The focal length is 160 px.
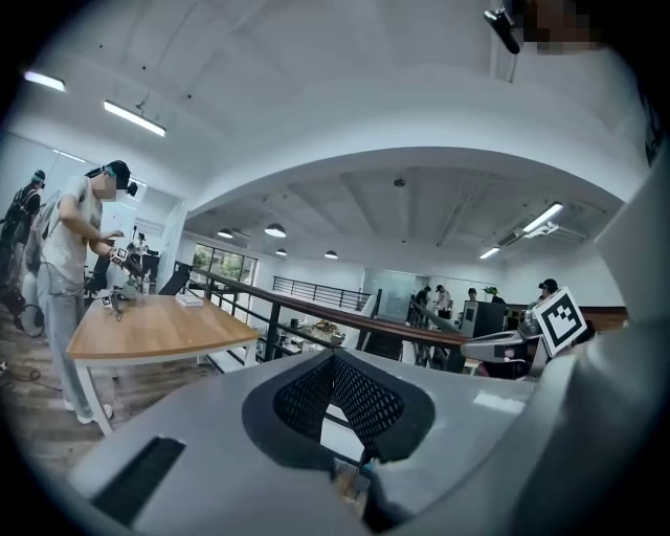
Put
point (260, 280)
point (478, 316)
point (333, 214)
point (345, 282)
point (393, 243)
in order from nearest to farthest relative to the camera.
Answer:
point (478, 316) < point (333, 214) < point (393, 243) < point (345, 282) < point (260, 280)

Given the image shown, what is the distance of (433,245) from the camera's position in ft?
18.47

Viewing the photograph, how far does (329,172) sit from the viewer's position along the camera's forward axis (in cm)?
131.9

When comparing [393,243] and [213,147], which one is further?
[393,243]

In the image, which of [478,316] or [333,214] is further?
[333,214]

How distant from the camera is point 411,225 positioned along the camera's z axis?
475.0 centimetres

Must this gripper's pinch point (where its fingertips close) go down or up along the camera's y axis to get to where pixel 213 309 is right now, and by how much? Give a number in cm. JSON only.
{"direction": "down", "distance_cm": 27.2}

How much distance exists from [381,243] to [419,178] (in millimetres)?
3753

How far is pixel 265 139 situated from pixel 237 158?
68.5cm

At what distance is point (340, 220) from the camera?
5.54 m

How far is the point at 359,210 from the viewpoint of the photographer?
184.34 inches

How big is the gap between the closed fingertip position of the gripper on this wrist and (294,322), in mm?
10504

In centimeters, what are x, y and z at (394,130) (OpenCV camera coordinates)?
(45.9, -106.7, 93.2)

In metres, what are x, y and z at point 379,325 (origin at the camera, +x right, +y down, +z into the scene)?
(0.260, 0.313, 0.858)

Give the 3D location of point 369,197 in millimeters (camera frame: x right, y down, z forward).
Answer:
(912, -1894, 3846)

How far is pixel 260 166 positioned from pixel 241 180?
0.37 m

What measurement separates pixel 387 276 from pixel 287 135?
6.15 metres

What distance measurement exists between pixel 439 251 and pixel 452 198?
3.16 metres

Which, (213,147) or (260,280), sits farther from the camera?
(260,280)

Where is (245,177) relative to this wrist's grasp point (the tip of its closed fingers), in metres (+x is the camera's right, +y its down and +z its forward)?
(-1.142, -1.250, 1.607)

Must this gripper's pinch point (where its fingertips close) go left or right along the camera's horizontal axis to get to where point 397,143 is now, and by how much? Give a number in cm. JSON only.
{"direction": "right", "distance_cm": 44.4}

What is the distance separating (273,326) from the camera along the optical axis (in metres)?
1.18

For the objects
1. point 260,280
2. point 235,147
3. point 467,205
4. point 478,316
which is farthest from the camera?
point 260,280

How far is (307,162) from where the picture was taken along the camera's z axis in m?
1.25

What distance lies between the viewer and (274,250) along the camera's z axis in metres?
7.57

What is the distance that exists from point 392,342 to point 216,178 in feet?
21.82

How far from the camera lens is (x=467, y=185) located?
234.5 centimetres
